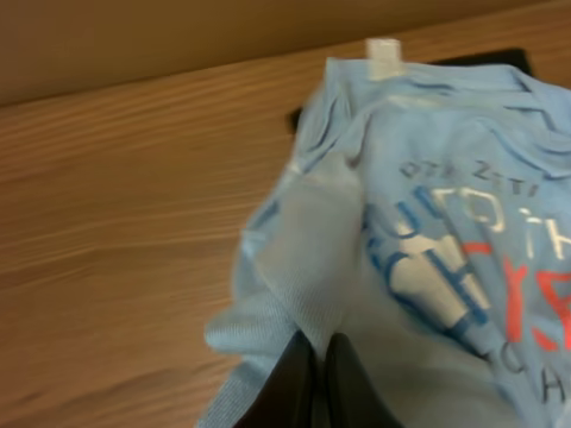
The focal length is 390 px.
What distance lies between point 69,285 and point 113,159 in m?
0.112

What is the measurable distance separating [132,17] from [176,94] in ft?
0.228

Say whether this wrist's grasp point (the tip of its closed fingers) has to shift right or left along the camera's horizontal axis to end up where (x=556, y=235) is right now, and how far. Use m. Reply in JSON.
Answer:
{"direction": "right", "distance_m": 0.163}

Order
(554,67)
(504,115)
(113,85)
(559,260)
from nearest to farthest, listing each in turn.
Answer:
(559,260) < (504,115) < (554,67) < (113,85)

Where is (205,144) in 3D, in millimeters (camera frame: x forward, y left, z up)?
(344, 69, 61)

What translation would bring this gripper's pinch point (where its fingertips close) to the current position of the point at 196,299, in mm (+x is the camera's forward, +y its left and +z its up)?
(216, 77, -32)

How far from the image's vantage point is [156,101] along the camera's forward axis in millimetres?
362

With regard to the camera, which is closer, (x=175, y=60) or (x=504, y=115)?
(x=504, y=115)

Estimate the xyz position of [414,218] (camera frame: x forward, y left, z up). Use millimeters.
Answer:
(256, -88, -3)

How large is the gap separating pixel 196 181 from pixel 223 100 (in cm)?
7.8

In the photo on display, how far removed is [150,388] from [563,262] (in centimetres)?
30.1

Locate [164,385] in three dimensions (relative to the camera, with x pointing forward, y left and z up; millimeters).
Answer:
(298, 90, -129)

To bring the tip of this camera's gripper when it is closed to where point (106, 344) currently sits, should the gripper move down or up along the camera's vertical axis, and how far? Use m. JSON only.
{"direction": "down", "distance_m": 0.067}

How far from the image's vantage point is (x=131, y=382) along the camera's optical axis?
0.302 metres

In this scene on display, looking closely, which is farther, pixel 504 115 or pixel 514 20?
pixel 514 20

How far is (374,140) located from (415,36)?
0.457 ft

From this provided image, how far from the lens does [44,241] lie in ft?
1.125

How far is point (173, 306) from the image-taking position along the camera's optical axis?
0.312m

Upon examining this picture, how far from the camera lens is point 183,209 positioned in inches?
13.03

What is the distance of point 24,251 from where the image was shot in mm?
343

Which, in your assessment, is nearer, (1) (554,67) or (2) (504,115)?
(2) (504,115)

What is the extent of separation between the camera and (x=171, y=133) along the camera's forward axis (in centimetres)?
35.1

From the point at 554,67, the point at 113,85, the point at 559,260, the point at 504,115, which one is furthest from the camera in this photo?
the point at 113,85

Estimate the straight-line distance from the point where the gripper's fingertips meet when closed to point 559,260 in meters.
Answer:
0.209

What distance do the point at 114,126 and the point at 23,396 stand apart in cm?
22.9

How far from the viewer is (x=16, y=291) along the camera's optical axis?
335 millimetres

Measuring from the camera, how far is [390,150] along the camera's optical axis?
26.8 cm
